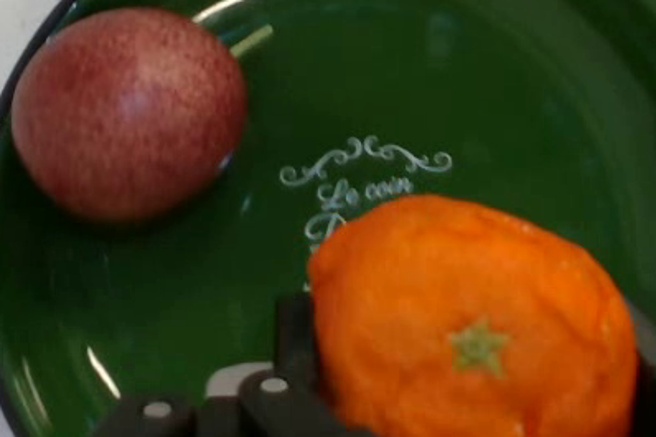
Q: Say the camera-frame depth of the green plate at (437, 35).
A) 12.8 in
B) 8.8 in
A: A) 12.8 in
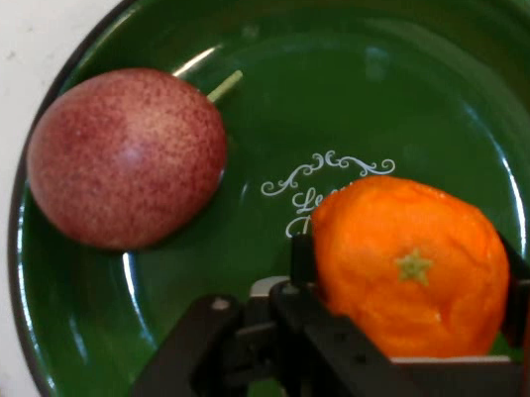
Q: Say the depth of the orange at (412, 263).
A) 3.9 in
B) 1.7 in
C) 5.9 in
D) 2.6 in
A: C) 5.9 in
